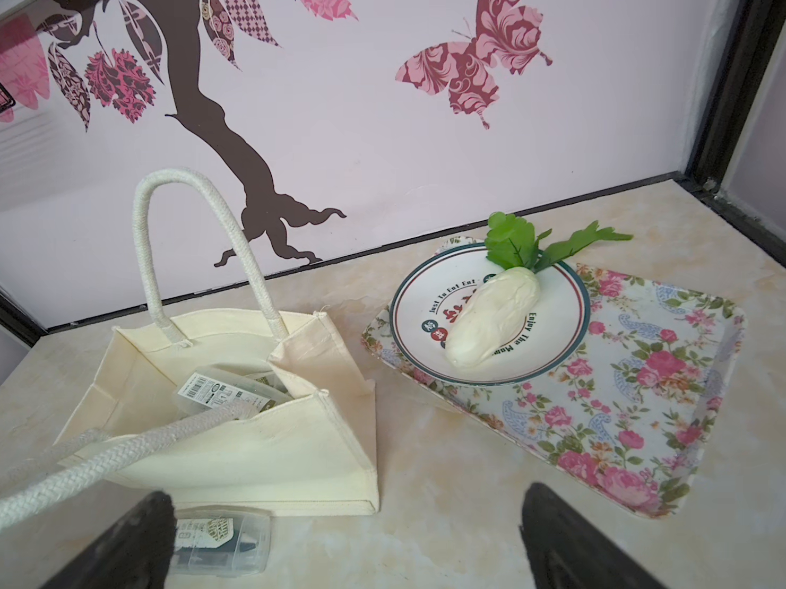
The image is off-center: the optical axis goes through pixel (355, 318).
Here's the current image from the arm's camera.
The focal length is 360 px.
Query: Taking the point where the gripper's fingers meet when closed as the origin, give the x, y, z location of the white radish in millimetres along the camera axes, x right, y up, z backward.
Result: (135, 37, -245)
